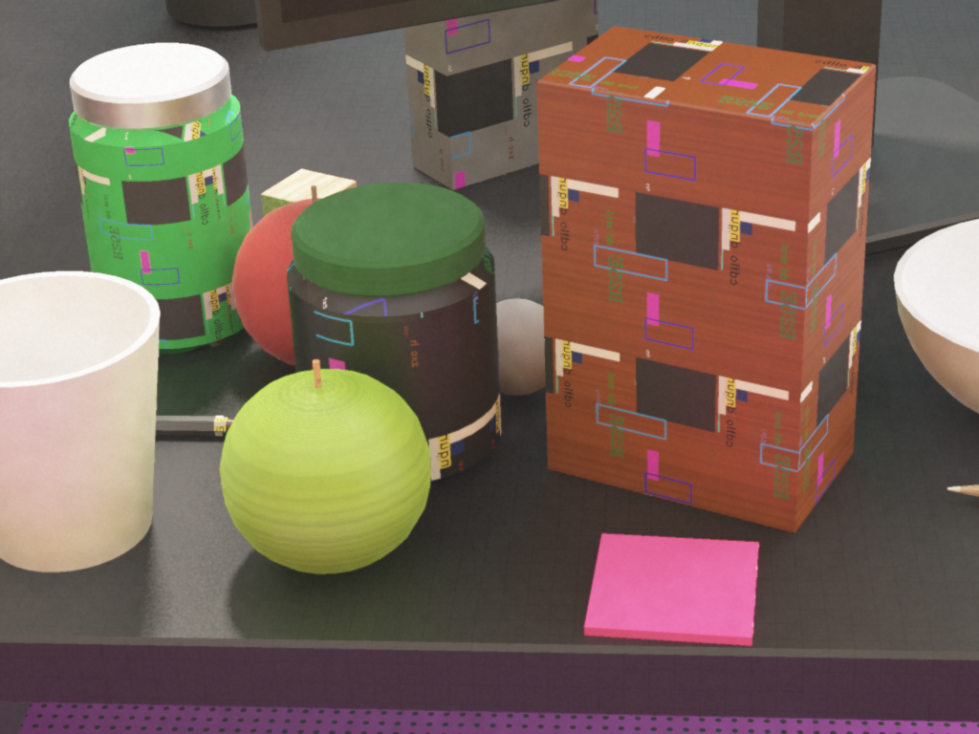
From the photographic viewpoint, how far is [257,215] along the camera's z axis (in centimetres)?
99.0

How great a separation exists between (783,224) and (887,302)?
0.227 metres

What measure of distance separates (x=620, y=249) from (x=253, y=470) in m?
0.152

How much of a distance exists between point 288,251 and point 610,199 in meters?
0.166

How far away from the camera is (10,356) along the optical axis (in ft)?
2.459

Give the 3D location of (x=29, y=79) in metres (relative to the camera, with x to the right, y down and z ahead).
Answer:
(-0.271, -0.169, 1.169)

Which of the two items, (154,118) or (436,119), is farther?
(436,119)

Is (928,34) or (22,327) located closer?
(22,327)

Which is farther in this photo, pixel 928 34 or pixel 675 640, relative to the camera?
pixel 928 34

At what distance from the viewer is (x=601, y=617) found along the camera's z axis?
0.683m

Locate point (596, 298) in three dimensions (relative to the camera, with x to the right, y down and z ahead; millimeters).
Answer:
(39, -25, 724)

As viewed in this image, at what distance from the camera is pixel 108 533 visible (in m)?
0.723

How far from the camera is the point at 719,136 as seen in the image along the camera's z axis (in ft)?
2.192

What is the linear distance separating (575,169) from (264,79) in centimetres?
48.8

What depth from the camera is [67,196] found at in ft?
3.345

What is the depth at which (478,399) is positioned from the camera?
0.757 meters

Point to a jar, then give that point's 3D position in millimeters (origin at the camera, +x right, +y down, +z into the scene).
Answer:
(404, 308), at (-31, -21, 723)

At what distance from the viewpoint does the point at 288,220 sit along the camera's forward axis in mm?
822
